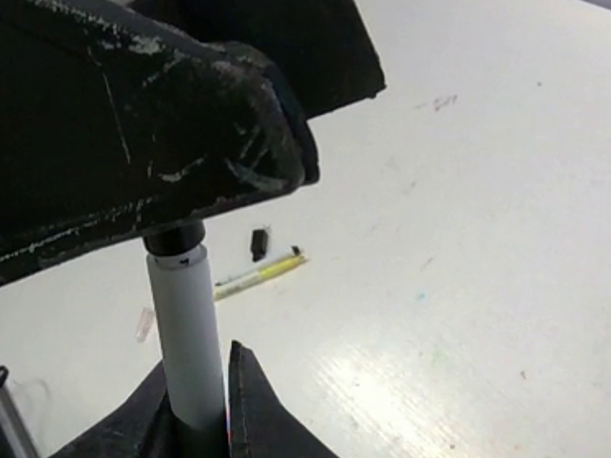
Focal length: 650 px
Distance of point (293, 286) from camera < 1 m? Yes
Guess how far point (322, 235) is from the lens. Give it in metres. 0.62
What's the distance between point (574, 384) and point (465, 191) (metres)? 0.20
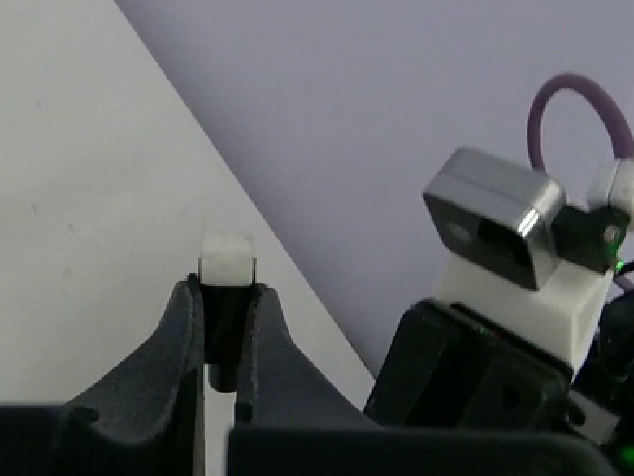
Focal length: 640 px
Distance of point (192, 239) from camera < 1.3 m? Yes
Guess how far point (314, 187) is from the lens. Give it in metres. 0.79
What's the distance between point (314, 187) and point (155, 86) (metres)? 0.23
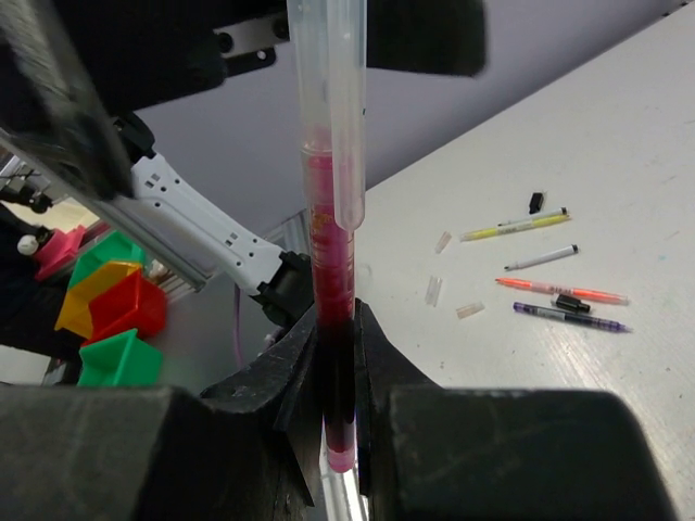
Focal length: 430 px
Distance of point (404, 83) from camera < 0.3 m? No
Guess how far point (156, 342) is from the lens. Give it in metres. 0.83
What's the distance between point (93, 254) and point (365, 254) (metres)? 0.79
